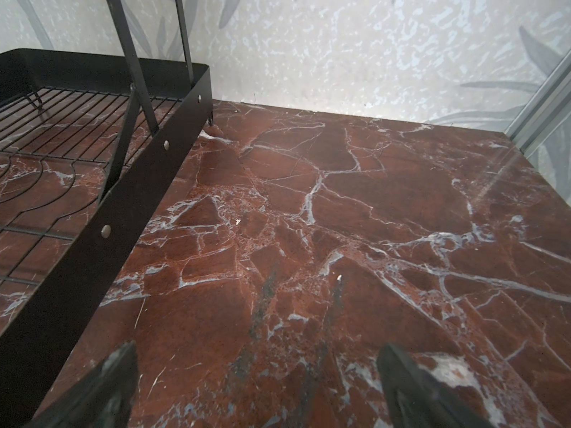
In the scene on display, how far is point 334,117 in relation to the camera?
0.39 metres

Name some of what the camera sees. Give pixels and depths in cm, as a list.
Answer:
- rack [128,207]: 16.5 cm

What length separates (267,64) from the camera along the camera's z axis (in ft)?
1.29

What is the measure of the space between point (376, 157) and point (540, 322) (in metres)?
0.20

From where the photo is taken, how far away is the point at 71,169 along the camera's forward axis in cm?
25.1

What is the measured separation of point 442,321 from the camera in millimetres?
195

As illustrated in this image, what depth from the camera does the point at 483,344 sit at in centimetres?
18.8

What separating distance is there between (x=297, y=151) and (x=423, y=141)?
0.18 metres

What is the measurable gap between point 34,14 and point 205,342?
0.58 m

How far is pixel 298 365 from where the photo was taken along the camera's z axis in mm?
160

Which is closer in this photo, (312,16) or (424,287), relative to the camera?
(424,287)

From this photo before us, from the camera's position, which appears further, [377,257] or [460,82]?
[460,82]

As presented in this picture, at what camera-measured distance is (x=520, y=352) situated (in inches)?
7.40

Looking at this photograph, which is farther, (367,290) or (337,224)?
(337,224)

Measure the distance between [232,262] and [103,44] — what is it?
460 mm

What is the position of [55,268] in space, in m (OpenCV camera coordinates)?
(-0.119, 0.026, 0.110)

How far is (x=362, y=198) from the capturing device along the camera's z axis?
0.898ft

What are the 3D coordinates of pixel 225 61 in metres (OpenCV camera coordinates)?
(-0.102, -0.238, 0.394)
